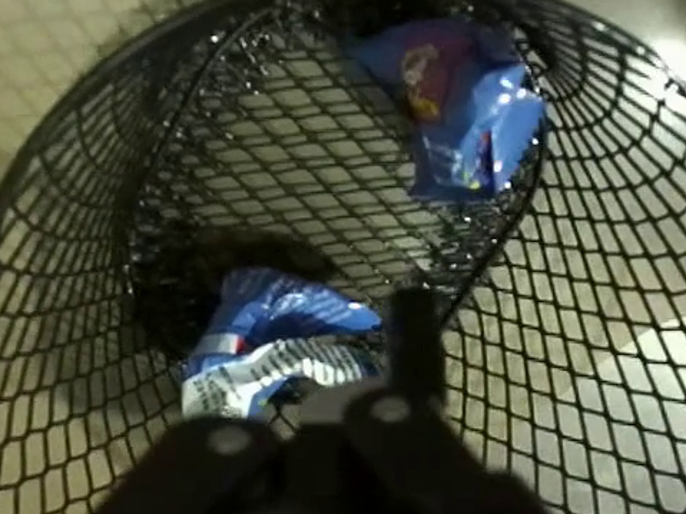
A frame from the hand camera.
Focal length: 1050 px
distance from the black basket at x=60, y=218 to pixel x=159, y=169 is roughly 0.031 m
The black basket at x=60, y=218 is at a depth of 0.299 m.
The camera's distance to pixel x=434, y=470 comes out to 0.107 m.
Taking depth into account, pixel x=434, y=470 and pixel x=536, y=60 are 0.200 m apart.
Seen from the camera, of pixel x=206, y=461 and pixel x=176, y=375 the further one is pixel x=176, y=375.
Pixel x=536, y=60 appears at a camera distance of 0.287 m.
Measured from the camera, pixel x=668, y=45 is 0.303 m away.
